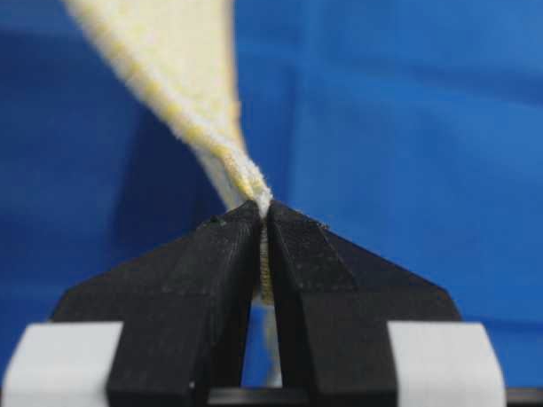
pixel 331,70 z distance from camera ... 358 millimetres
viewer distance to pixel 144,238 ... 299 millimetres
straight-line distance pixel 353,176 to pixel 304,183 ... 30 millimetres
pixel 353,176 distance from viewpoint ... 333 millimetres
pixel 304,183 camera depth ... 326 millimetres
true distance pixel 499,54 to pixel 331,70 ... 123 millimetres
distance from pixel 144,238 to pixel 319,195 ... 101 millimetres
